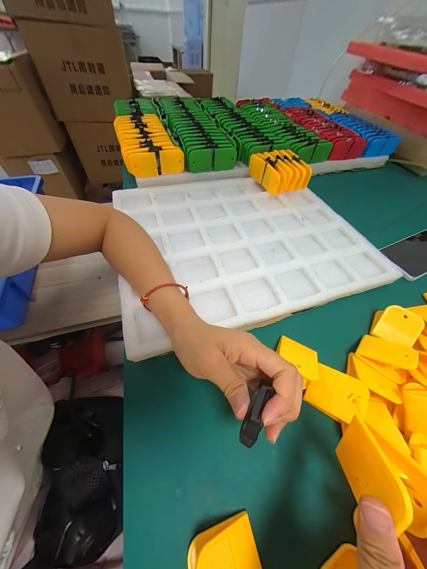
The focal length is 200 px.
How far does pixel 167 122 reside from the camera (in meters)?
0.54

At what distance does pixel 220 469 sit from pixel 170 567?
0.07 meters

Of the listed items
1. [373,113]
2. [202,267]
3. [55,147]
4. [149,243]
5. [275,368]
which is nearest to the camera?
[275,368]

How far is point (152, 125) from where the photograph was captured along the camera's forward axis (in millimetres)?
485

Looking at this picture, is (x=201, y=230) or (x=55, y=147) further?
(x=55, y=147)

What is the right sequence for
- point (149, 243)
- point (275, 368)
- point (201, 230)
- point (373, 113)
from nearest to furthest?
1. point (275, 368)
2. point (149, 243)
3. point (201, 230)
4. point (373, 113)

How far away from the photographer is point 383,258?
0.35m

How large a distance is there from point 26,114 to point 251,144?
1.39 meters

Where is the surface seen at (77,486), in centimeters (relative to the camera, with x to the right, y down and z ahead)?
(-18.4, 27.4, 26.6)

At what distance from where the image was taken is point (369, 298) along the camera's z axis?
0.33 metres

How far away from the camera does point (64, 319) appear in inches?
14.56

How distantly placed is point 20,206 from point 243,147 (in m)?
0.48

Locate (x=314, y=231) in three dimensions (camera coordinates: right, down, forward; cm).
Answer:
(19.5, -10.2, 37.9)

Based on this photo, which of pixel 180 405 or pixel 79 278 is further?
pixel 79 278

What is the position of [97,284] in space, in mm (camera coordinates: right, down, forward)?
(-249, 1, 423)

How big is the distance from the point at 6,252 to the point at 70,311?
0.25m

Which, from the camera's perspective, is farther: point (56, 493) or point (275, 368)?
point (56, 493)

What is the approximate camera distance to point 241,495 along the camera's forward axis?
0.18 metres

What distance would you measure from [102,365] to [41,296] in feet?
0.97

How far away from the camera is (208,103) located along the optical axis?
25.55 inches

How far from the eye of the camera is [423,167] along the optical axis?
568 millimetres

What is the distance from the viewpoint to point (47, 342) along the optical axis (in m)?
0.55

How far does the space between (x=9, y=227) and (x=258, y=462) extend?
313 mm
